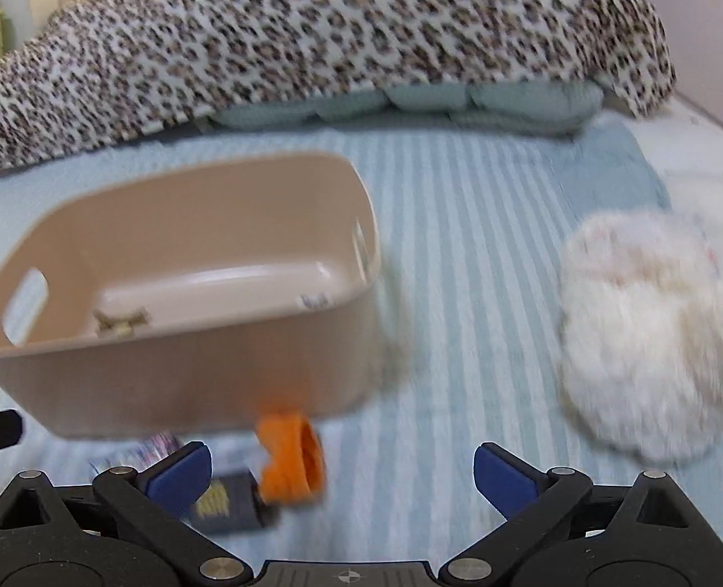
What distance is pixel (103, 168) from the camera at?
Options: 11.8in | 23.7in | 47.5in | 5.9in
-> 23.7in
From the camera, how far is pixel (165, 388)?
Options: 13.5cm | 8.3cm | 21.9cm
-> 21.9cm
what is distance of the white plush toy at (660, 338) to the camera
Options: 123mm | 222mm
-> 222mm
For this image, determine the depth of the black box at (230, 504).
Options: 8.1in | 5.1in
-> 8.1in
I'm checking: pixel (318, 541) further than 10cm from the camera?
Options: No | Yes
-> Yes
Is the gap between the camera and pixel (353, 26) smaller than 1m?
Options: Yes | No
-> Yes
